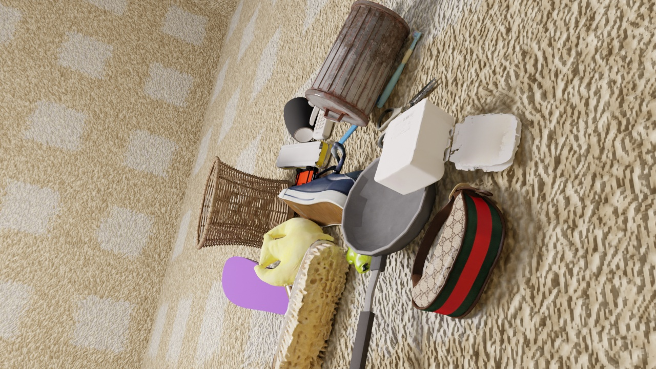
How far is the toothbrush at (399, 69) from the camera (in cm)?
87.7
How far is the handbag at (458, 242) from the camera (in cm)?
58.6
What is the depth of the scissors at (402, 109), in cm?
81.4
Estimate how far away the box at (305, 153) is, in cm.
113.9
